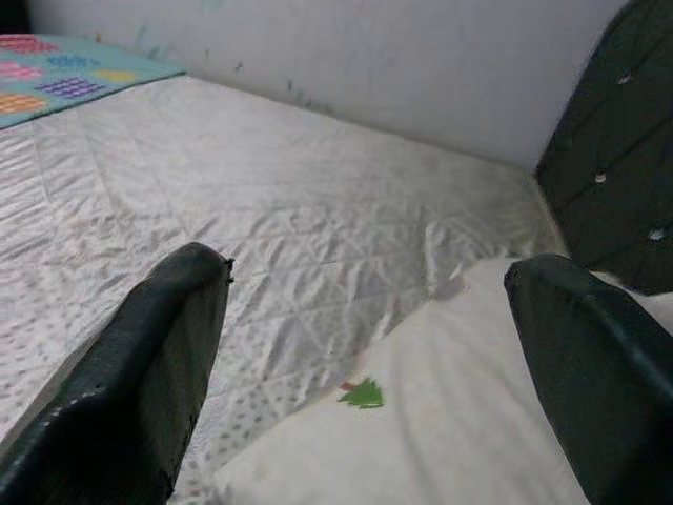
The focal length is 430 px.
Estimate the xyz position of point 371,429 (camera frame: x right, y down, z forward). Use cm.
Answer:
(3.0, 14.8, 35.3)

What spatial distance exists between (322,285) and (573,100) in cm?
93.6

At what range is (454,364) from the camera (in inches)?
15.87

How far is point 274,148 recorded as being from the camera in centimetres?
109.8

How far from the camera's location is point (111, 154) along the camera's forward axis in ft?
2.98

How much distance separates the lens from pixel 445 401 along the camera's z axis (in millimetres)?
365

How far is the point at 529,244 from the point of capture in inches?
37.42

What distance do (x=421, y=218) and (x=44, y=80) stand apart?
1.06 m

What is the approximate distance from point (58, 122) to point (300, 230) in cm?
64.3

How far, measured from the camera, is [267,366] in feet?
1.79

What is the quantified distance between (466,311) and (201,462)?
0.32 metres

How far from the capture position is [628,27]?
3.215 ft

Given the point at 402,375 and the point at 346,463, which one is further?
the point at 402,375

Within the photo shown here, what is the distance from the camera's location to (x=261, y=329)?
594 millimetres

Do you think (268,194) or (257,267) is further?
(268,194)

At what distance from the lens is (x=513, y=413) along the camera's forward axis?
35.4 cm

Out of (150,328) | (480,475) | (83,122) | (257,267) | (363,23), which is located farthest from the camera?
(363,23)

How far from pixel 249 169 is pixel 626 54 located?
875 mm

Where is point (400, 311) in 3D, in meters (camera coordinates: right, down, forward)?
(0.104, 0.100, 0.686)

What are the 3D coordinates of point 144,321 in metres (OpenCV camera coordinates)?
(-0.028, 0.011, 0.064)

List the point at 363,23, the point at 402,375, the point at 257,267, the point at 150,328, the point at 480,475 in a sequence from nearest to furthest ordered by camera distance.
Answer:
the point at 150,328, the point at 480,475, the point at 402,375, the point at 257,267, the point at 363,23

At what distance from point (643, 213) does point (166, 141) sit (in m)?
0.98

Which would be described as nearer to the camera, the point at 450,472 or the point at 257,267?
the point at 450,472
